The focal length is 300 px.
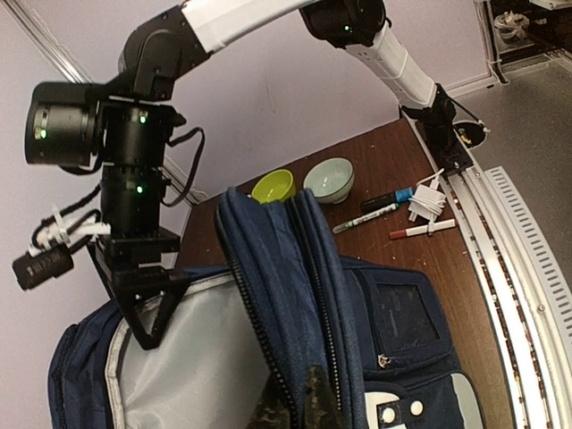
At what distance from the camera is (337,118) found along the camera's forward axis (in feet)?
2.60

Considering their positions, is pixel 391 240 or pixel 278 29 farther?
pixel 278 29

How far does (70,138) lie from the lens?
0.18 m

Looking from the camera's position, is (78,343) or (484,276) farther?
(484,276)

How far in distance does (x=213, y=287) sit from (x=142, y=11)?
72.5 centimetres

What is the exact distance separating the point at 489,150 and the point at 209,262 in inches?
27.07

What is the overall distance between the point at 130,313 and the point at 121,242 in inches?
2.21

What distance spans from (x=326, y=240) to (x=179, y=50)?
0.627 feet

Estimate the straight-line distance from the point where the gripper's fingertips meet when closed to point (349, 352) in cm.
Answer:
2.2

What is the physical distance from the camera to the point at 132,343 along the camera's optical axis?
0.703 feet

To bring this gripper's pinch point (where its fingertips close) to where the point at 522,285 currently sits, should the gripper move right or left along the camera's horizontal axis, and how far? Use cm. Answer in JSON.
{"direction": "right", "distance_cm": 32.8}

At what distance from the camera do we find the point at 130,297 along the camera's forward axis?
0.678 feet

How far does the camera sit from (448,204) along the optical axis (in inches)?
19.45

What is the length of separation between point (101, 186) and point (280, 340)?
8.68 inches

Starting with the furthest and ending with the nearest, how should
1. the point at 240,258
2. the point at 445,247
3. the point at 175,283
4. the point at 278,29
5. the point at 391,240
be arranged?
the point at 278,29 > the point at 391,240 > the point at 445,247 > the point at 175,283 > the point at 240,258

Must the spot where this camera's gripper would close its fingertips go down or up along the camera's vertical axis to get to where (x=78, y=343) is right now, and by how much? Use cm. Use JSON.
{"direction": "down", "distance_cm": 4.0}

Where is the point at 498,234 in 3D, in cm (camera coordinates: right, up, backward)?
(32.8, -1.7, -40.7)

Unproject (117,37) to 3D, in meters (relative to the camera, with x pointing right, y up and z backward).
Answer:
(-0.466, 0.494, -0.597)

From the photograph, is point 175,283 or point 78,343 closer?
point 78,343

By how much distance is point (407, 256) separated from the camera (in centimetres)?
47.4

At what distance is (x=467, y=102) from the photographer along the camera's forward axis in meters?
0.61

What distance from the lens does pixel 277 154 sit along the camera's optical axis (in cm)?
89.3

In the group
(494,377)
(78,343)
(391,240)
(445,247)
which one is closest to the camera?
(78,343)

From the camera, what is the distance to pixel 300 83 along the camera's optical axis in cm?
72.0

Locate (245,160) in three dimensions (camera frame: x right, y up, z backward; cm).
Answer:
(-15.0, 19.7, -91.3)

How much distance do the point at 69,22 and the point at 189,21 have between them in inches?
29.10

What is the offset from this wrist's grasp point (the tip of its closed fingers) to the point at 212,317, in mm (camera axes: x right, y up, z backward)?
(-67, -23, -135)
